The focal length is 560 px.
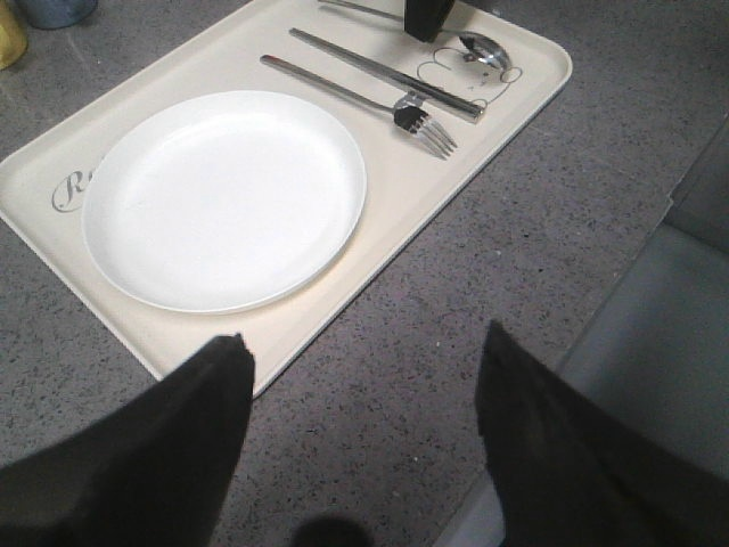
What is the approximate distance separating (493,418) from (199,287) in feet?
0.875

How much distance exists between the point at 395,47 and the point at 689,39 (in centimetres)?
23.7

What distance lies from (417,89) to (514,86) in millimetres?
75

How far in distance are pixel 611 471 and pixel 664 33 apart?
48.8cm

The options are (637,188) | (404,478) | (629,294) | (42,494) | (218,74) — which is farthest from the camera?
(218,74)

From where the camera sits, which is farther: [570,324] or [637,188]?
[637,188]

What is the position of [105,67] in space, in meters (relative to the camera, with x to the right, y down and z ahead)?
(-0.221, -0.153, 0.478)

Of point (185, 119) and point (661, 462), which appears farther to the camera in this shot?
point (185, 119)

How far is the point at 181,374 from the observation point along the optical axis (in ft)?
0.311

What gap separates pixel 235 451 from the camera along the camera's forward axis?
109 millimetres

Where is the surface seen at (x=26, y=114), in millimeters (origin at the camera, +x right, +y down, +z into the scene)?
(-270, -107, 450)

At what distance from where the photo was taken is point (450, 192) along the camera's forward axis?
37.4 centimetres

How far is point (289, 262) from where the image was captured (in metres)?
0.351

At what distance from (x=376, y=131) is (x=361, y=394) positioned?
0.199 m

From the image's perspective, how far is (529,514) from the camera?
0.093 meters

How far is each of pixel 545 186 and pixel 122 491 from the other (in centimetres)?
35.3

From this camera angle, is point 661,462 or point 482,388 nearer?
point 661,462

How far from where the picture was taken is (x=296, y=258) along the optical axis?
35.3 cm

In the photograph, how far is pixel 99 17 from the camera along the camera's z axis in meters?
0.519

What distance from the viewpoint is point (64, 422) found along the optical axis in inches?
12.10

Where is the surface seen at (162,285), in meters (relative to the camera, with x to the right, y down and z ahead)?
(-0.125, 0.023, 0.345)

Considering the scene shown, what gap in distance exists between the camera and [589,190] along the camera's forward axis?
0.376 meters

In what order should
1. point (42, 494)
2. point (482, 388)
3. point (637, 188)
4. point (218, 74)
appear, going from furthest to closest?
point (218, 74)
point (637, 188)
point (482, 388)
point (42, 494)
